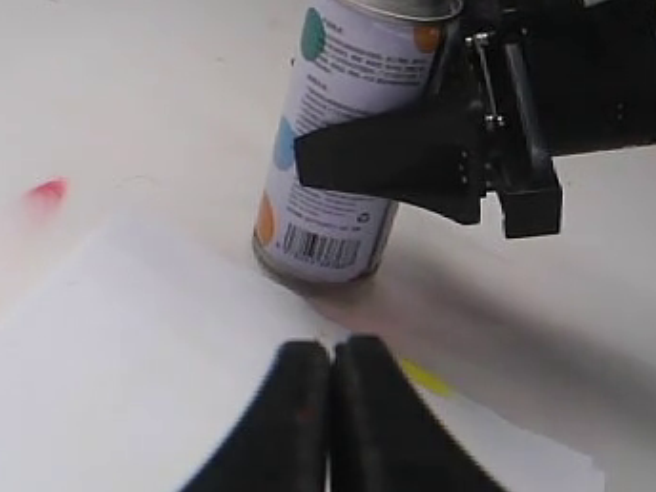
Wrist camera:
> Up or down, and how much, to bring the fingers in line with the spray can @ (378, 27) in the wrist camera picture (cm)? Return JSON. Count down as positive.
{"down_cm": -1.1}
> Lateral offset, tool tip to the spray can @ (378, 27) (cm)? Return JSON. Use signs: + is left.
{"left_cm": -1.8}
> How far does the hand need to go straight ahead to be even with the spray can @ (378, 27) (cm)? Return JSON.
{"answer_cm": 22.7}
